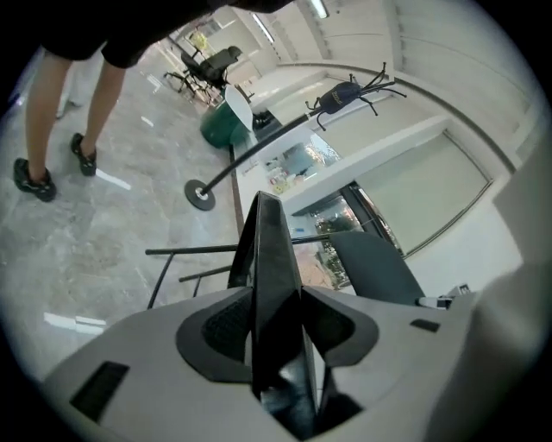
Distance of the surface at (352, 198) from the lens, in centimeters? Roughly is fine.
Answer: 109 cm
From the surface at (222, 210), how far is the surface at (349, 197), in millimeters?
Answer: 1185 mm
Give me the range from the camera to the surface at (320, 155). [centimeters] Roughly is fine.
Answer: 142 cm
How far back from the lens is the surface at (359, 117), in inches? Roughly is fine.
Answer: 46 in
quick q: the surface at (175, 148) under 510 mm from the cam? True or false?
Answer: False
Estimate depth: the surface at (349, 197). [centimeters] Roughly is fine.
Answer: 110 cm
